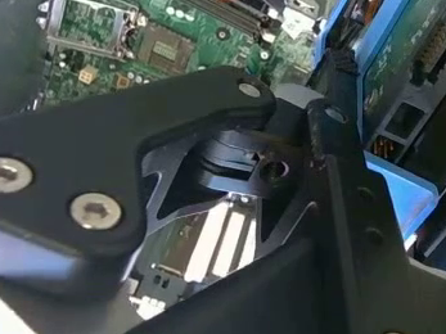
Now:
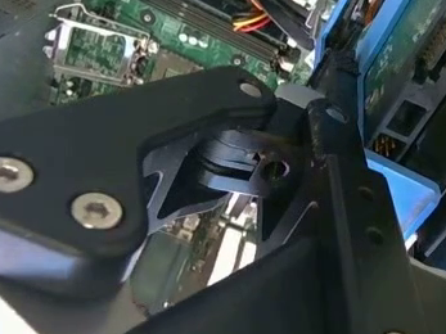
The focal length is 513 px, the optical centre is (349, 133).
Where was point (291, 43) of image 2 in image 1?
[271, 13]
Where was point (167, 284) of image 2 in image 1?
[155, 248]
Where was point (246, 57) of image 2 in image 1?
[230, 30]
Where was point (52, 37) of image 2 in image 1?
[45, 9]
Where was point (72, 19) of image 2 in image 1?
out of view
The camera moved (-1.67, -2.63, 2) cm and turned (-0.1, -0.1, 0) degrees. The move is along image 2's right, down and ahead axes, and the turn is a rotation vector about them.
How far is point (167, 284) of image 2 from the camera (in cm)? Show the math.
Same point in image 1: (155, 248)
Lens distortion: small
Corrected for the turn = (155, 248) rotated by (0.1, 0.1, 0) degrees = (156, 247)
Disparity in y = 247 - 284 = -37 px
Pixels from centre = 247 - 133 = 114 px
Depth = (focal length * move down - pixels from centre * move ahead) / disparity = (513 * (-2.63) - 114 * 2) / (-37) = (-1349.19 - 228) / (-37) = -1577.19 / (-37) = 42.6 cm
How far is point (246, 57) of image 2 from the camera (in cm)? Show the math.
Same point in image 1: (230, 30)
Lens distortion: small
Corrected for the turn = (230, 30) rotated by (0.1, 0.1, 0) degrees = (231, 29)
Disparity in y = 29 - 57 = -28 px
Pixels from centre = 29 - 133 = -104 px
Depth = (focal length * move down - pixels from centre * move ahead) / disparity = (513 * (-2.63) - (-104) * 2) / (-28) = (-1349.19 - (-208)) / (-28) = -1141.19 / (-28) = 40.8 cm
